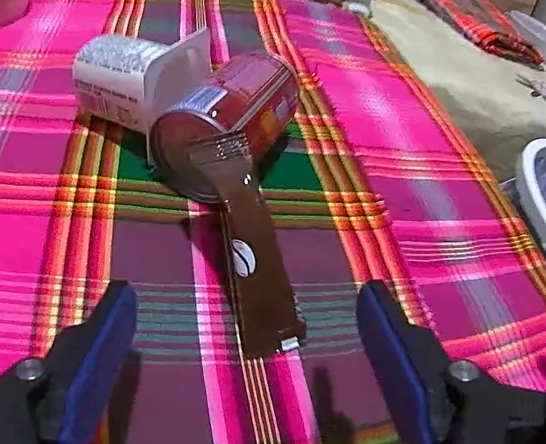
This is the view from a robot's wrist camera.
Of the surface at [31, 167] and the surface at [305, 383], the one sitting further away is the surface at [31, 167].
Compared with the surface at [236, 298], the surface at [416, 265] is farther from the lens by 3.5 cm.
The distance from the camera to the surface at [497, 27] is 75.2 cm.
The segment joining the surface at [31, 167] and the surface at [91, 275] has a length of 7.4 cm.
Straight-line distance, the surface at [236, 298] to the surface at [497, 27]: 90.0 cm.
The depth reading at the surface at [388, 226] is 22.0 cm.
